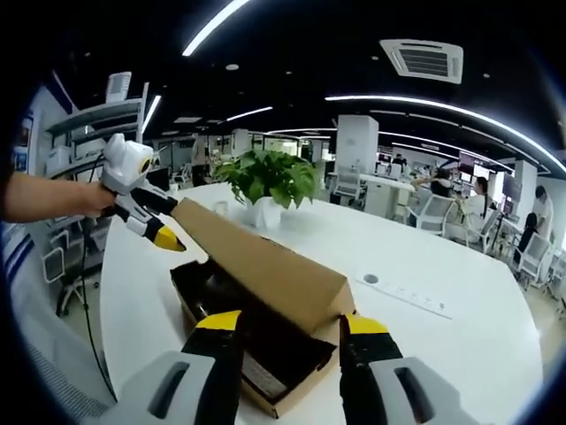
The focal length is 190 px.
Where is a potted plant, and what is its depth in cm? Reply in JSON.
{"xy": [266, 179], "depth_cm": 61.5}
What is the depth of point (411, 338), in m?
0.255
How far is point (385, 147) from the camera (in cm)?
547.8
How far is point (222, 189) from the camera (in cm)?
141.2
